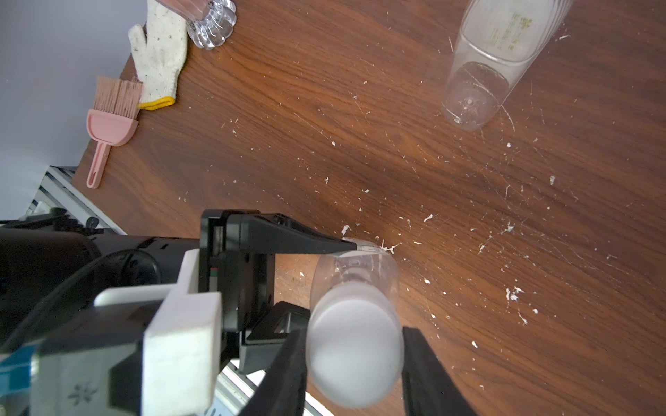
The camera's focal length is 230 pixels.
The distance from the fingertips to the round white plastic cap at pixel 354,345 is 1.3 centimetres.
